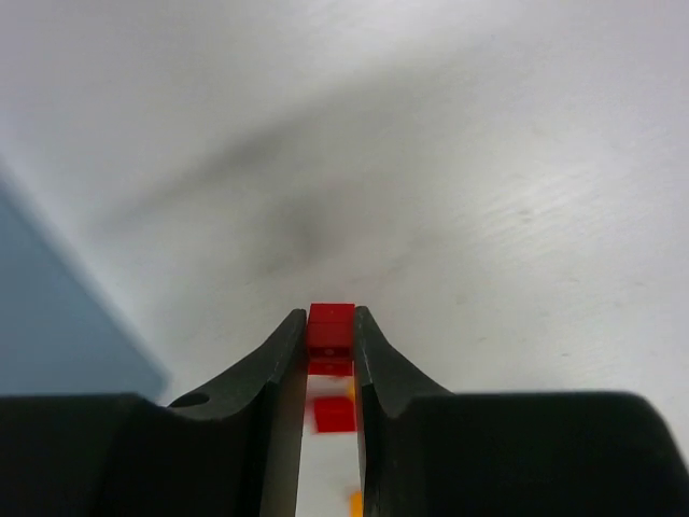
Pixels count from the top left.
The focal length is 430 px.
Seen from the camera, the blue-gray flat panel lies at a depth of 0.212 m.
